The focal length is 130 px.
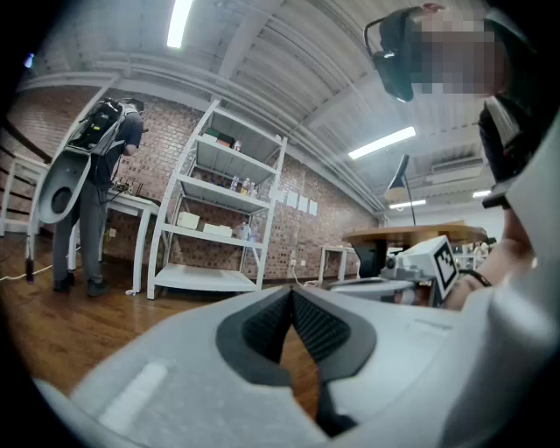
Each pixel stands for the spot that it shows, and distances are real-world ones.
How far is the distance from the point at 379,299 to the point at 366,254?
5.691ft

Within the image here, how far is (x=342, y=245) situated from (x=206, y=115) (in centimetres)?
337.7

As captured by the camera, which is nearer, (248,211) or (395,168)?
(248,211)

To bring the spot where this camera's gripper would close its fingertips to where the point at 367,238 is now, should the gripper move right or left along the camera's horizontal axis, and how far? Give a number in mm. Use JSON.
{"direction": "right", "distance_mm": 457}

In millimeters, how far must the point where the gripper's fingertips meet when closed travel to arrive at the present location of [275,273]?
1989

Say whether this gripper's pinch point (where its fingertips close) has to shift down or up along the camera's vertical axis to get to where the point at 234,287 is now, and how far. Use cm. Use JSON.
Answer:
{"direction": "down", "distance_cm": 52.3}

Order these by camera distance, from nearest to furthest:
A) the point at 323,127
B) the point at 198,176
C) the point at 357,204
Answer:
the point at 198,176 < the point at 323,127 < the point at 357,204

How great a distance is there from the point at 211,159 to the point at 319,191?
208.8cm

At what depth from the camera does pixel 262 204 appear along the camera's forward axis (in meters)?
1.286

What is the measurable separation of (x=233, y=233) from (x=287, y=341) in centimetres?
133.9

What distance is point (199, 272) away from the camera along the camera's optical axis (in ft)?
3.891

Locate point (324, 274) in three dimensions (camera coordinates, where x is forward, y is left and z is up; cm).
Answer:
(253.3, -85.5, -106.3)

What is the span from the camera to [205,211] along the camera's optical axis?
148.5 cm

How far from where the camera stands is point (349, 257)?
9.392ft

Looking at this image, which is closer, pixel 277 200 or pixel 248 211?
pixel 248 211

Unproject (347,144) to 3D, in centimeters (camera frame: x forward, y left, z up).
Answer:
(233.0, -134.6, 160.2)

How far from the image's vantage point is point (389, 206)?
3704mm

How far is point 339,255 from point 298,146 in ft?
8.288

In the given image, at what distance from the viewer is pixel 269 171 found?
1.353 meters

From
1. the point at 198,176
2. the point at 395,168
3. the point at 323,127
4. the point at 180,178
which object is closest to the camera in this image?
the point at 180,178

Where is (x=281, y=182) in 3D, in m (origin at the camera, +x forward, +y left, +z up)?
(2.151, 0.017, 0.670)

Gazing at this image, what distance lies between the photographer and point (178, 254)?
1262 millimetres

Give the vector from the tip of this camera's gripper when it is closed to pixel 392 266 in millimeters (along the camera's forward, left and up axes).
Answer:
(43, -150, -10)

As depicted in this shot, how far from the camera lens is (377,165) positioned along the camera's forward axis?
8.133ft

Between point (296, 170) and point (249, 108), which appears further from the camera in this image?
point (296, 170)

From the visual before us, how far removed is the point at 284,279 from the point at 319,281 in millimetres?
751

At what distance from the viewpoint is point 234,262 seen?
1620 millimetres
